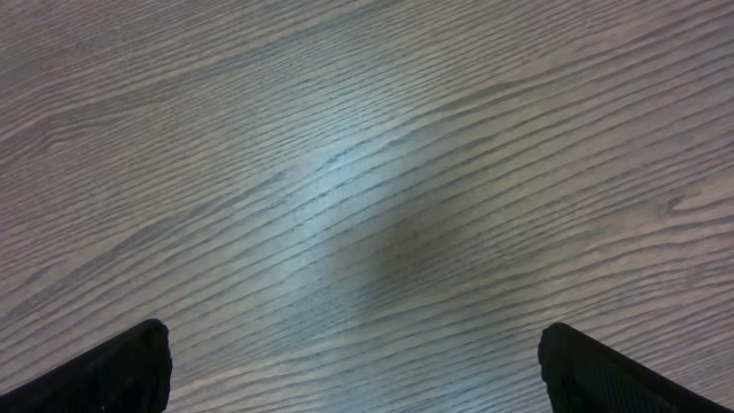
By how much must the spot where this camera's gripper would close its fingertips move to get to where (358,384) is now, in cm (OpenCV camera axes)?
(-0.4, 9.5, 17.3)

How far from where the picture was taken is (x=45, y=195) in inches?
10.73

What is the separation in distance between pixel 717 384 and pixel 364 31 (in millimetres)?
347

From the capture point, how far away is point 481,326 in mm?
263

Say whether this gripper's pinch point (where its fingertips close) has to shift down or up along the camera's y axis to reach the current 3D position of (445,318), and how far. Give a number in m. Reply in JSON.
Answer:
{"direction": "down", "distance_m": 0.046}

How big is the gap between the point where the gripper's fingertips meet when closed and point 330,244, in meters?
0.172

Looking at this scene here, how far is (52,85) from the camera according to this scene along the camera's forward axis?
26.9 centimetres

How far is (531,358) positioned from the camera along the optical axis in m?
0.262

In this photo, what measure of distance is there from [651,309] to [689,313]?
0.084 ft

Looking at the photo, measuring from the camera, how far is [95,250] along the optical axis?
27.2 cm

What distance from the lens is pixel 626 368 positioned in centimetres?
6.8

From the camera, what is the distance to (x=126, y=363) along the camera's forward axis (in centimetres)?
7.7

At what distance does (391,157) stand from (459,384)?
0.555ft

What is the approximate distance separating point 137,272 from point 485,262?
0.829 feet

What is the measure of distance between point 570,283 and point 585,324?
0.100 feet

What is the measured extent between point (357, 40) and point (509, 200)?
0.154 m

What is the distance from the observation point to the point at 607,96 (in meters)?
0.253

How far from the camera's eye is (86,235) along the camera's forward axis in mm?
272

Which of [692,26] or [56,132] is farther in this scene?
[56,132]

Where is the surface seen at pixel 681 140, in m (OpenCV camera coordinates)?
(0.218, -0.044, 0.252)

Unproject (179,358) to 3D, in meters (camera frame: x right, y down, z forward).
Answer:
(-0.136, 0.113, 0.273)

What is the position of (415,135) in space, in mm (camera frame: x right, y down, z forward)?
(36, -48, 260)

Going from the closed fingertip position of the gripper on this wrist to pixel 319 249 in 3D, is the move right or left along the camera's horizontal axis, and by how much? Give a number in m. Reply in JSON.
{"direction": "left", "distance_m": 0.031}
